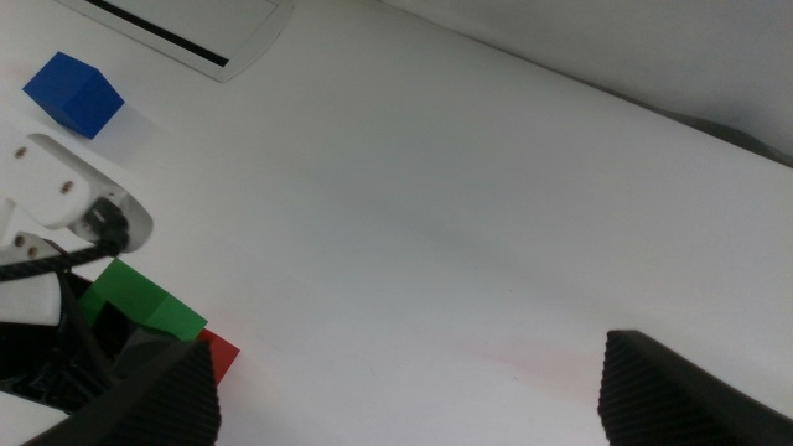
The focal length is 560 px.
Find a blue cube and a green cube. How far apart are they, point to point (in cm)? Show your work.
Blue cube: pixel (70, 88), depth ≈ 49.3 cm
Green cube: pixel (122, 286), depth ≈ 31.6 cm
Gap in the image plane ≈ 20.2 cm
Depth gap = 49.3 - 31.6 = 17.7 cm
Straight-line distance = √(gap in the image plane² + depth gap²) = √(20.2² + 17.7²) = 26.9 cm
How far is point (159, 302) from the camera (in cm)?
32.1
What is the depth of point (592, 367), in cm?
42.2
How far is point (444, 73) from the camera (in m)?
0.55
